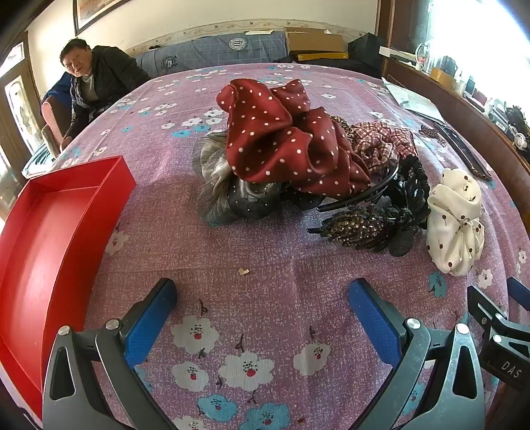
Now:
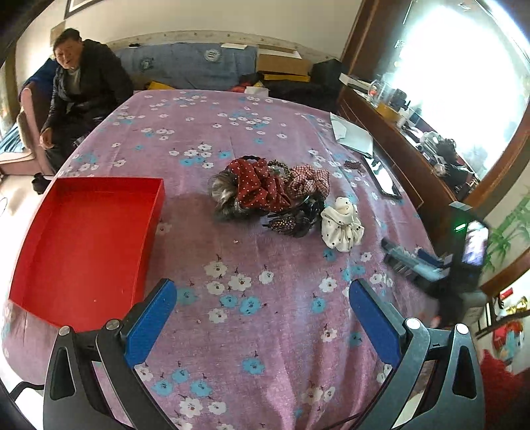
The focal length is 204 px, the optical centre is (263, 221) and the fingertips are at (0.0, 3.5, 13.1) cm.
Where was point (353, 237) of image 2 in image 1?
[475, 246]
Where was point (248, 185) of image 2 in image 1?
[256, 123]
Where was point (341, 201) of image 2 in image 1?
[455, 176]
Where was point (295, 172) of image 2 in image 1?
[361, 129]
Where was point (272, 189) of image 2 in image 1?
[324, 130]
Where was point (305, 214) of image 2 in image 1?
[395, 203]
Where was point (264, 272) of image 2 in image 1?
[308, 348]
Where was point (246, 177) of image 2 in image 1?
[251, 108]
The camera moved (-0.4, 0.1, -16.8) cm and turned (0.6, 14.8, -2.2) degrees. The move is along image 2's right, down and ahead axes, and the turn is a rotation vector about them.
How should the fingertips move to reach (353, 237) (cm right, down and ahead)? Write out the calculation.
Match in image 1: (475, 246)
Lens distortion: too large to triangulate
Depth ≈ 30.8 cm
Right of the camera ≈ 14.6 cm
Down from the camera ≈ 2.6 cm
From the fingertips = (right, down, depth) - fingertips = (14.6, 2.6, 30.8) - (0.0, 3.5, 13.1) = (14.6, -0.9, 17.7) cm
Would the fingertips close on that exact spot? no
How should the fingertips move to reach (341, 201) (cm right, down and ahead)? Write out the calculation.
Match in image 1: (455, 176)
Lens distortion: too large to triangulate
Depth ≈ 30.7 cm
Right of the camera ≈ 12.4 cm
Down from the camera ≈ -3.0 cm
From the fingertips = (right, down, depth) - fingertips = (12.4, -3.0, 30.7) - (0.0, 3.5, 13.1) = (12.4, -6.5, 17.6) cm
Would the fingertips close on that exact spot? no
